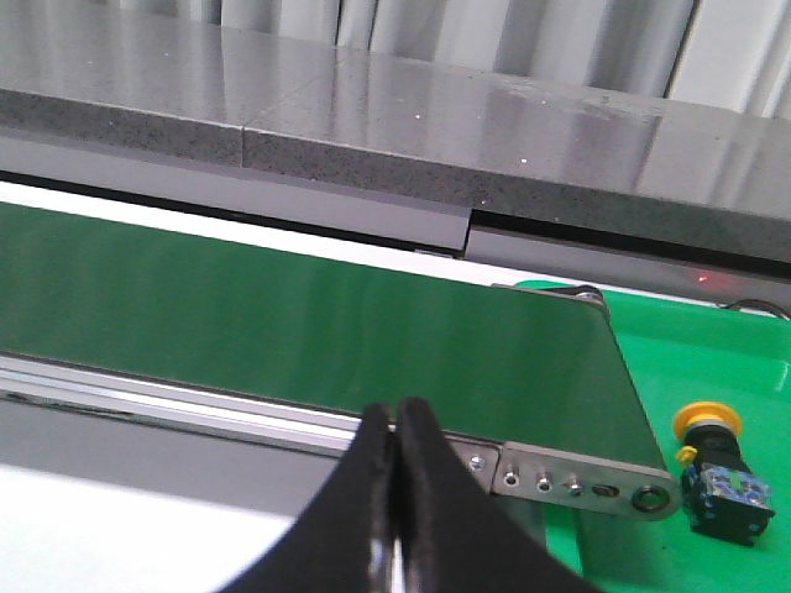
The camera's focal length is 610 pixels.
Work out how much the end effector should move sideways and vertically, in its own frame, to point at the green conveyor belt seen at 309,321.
51 millimeters left / 70 millimeters down.
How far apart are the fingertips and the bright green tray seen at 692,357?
About 446 millimeters.
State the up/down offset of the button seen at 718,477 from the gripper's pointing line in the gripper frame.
145 millimeters down.
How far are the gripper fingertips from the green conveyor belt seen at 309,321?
About 230 millimeters.
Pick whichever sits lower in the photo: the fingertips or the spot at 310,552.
The spot at 310,552.
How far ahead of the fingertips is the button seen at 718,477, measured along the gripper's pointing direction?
About 177 millimeters.
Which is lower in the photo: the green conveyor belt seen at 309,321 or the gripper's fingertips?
The gripper's fingertips.
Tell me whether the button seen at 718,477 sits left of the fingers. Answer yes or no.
No.
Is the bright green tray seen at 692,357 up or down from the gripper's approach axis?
Down.
